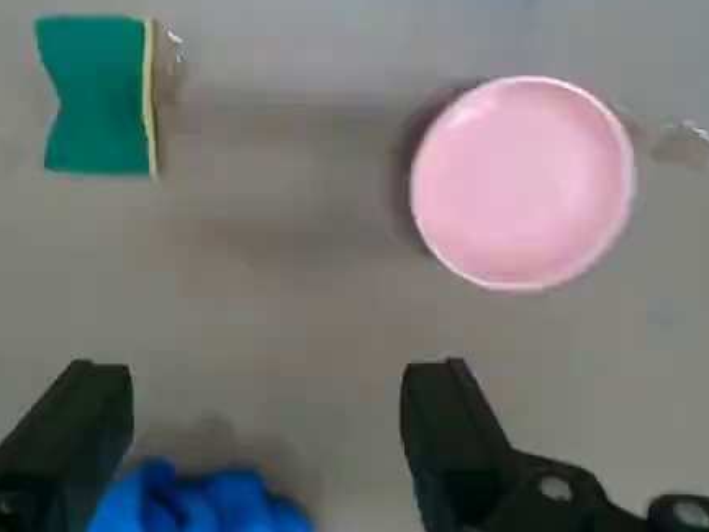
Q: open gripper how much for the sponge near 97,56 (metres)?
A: 0.06
